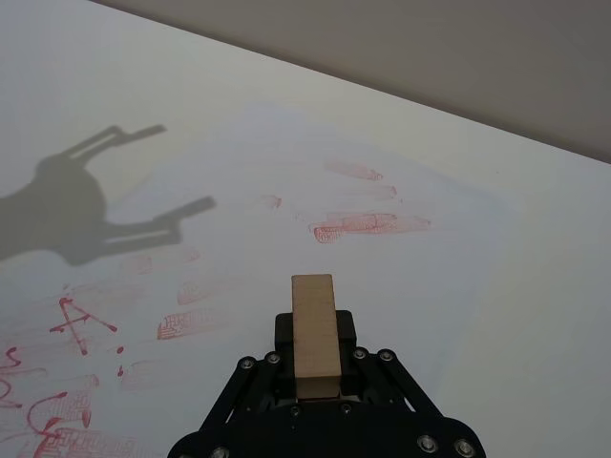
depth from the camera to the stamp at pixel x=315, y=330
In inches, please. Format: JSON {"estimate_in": 5.8}
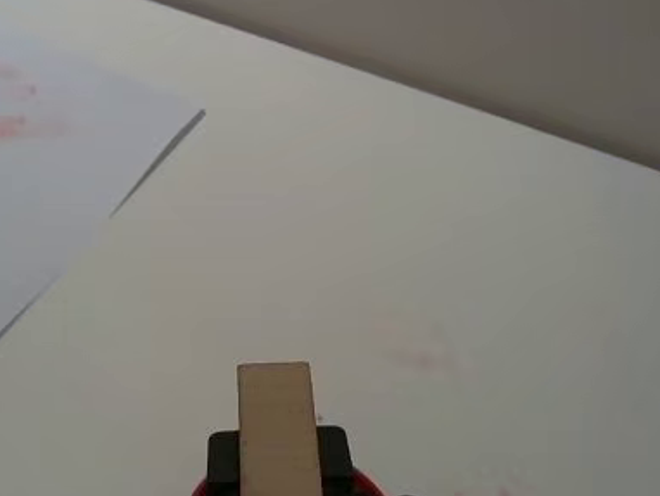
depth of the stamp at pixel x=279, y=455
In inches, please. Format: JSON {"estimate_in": 5.8}
